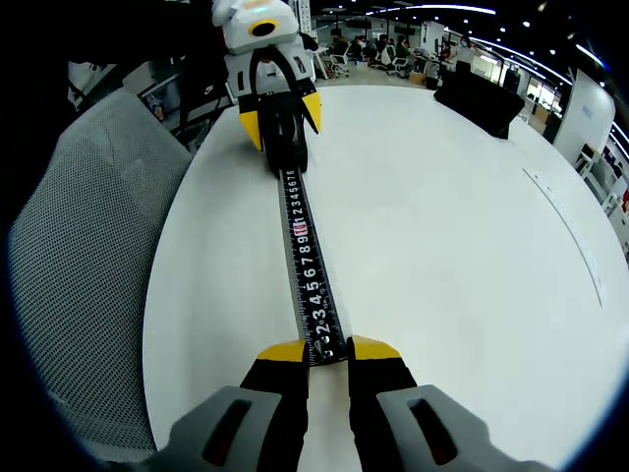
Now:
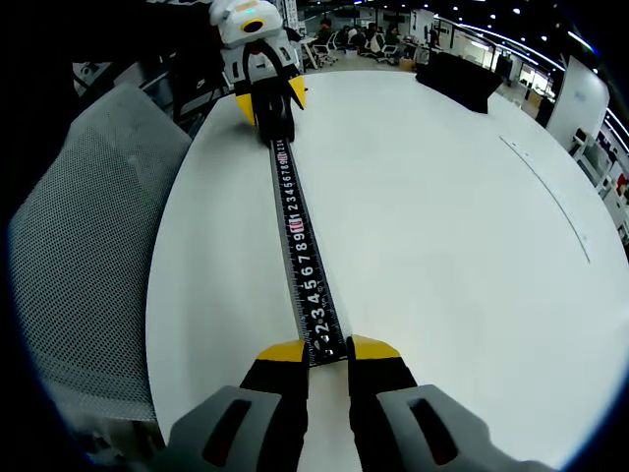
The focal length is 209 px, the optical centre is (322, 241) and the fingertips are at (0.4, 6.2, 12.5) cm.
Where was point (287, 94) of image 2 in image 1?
[300, 115]
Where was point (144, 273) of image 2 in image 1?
[143, 290]
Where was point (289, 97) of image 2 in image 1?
[302, 118]
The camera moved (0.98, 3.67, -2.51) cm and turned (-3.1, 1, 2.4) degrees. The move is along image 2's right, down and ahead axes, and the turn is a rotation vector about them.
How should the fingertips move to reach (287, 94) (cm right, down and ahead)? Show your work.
In image 1: (300, 115)
Lens distortion: too large to triangulate
Estimated depth ≈ 20.9 cm
Right of the camera ≈ -4.3 cm
Down from the camera ≈ -18.1 cm
From the fingertips = (right, down, depth) − fingertips = (-4.3, -18.1, 20.9) − (0.4, 6.2, 12.5) = (-4.7, -24.3, 8.4) cm
If I closed now, would that point be between the fingertips? no
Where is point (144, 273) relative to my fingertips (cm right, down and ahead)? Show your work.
In image 1: (143, 290)
Lens distortion: too large to triangulate
Estimated depth ≈ 17.9 cm
Right of the camera ≈ -21.2 cm
Down from the camera ≈ 3.8 cm
From the fingertips = (right, down, depth) − fingertips = (-21.2, 3.8, 17.9) − (0.4, 6.2, 12.5) = (-21.6, -2.4, 5.4) cm
If I closed now, would that point be between the fingertips? no
